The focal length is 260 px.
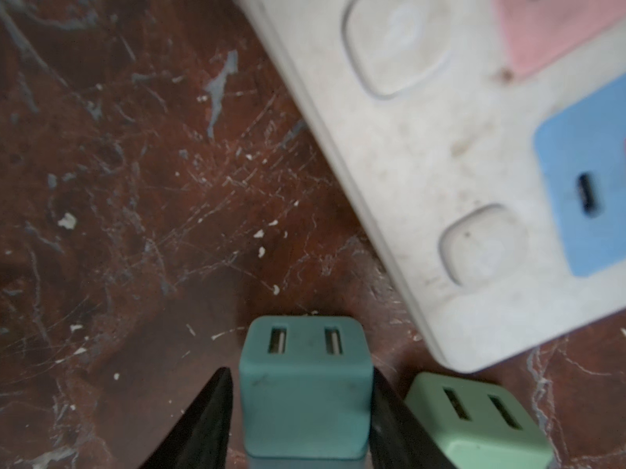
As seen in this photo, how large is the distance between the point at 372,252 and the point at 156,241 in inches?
2.90

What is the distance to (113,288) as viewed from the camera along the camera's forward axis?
0.09 meters

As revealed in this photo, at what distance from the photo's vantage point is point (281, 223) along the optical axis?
8.6 centimetres

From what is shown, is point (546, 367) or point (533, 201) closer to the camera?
point (533, 201)

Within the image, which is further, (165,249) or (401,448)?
(165,249)

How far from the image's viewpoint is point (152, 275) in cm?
9.2

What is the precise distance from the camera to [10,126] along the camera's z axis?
0.242ft

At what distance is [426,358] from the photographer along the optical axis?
107mm

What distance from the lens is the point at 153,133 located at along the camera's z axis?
7.6 cm

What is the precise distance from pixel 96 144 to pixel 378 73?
0.08 meters

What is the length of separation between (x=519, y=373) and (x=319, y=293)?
0.09 metres

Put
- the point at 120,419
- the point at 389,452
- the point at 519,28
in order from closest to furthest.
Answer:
the point at 519,28
the point at 389,452
the point at 120,419

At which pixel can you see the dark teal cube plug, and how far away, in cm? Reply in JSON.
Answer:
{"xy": [303, 390], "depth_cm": 7.4}

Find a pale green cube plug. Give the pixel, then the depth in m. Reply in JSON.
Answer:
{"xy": [477, 422], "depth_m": 0.091}

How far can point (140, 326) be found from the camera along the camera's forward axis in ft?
0.33

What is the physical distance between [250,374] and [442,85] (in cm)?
7.7

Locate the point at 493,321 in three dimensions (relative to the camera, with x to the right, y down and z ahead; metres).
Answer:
(0.042, 0.019, 0.064)

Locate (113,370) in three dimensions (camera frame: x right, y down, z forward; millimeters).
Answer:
(-84, 53, 107)

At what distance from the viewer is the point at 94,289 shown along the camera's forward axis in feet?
0.31
